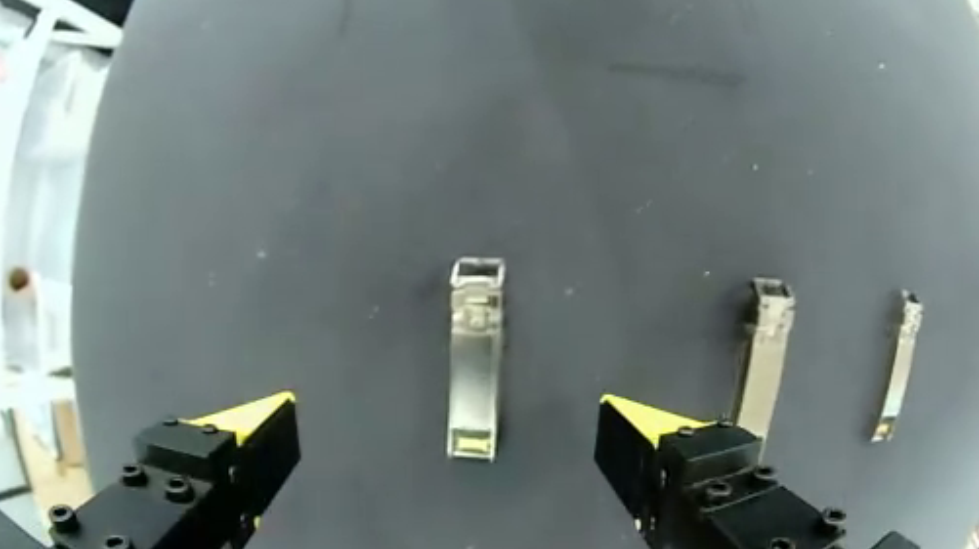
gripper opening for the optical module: 0.015 m
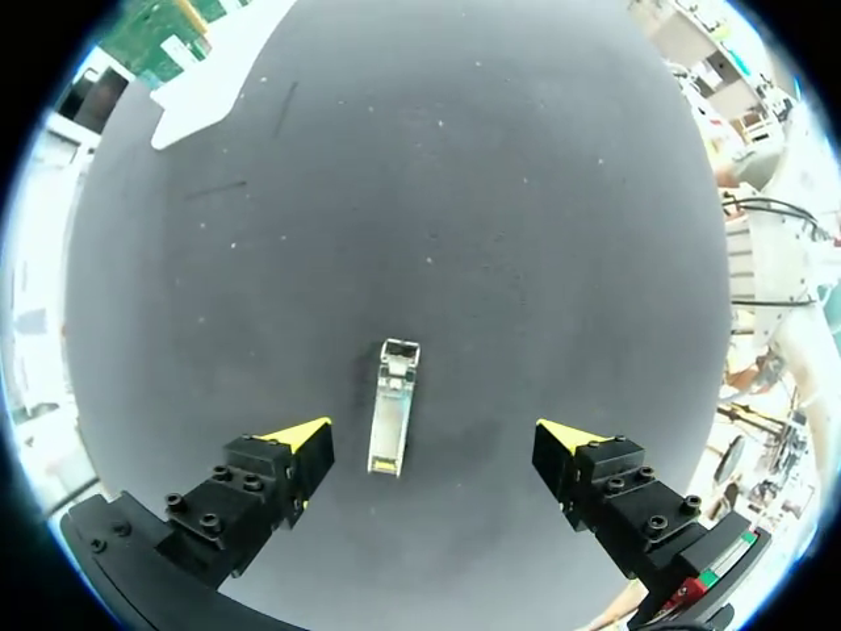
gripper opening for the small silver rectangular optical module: 0.014 m
